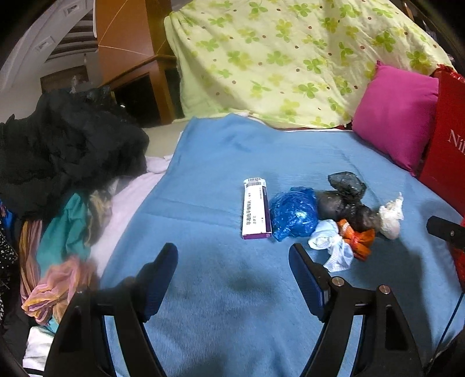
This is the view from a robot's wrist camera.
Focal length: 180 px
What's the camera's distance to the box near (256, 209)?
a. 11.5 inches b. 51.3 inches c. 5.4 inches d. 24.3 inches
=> a. 11.5 inches
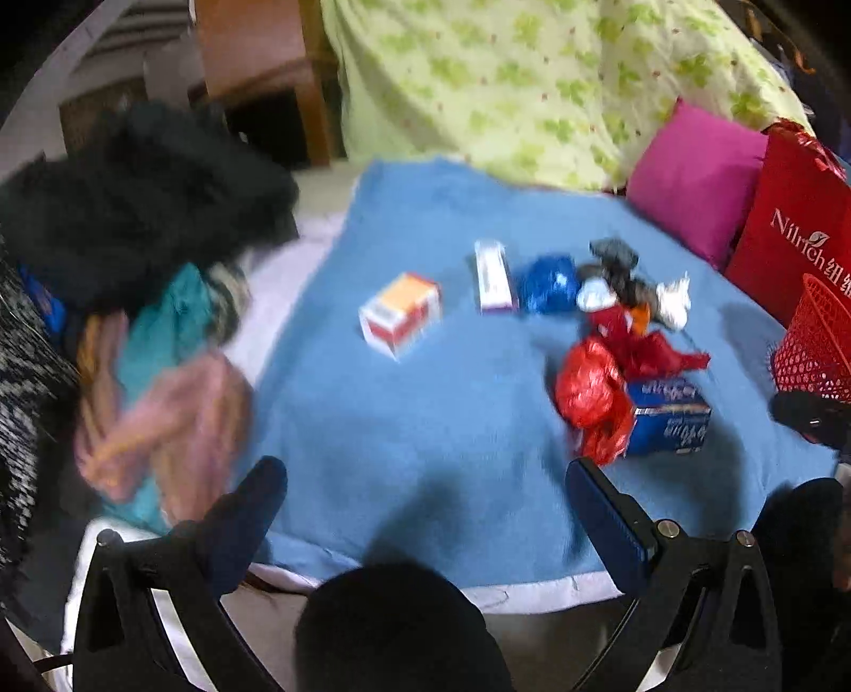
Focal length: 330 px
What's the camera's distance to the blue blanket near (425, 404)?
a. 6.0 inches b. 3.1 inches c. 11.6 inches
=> c. 11.6 inches
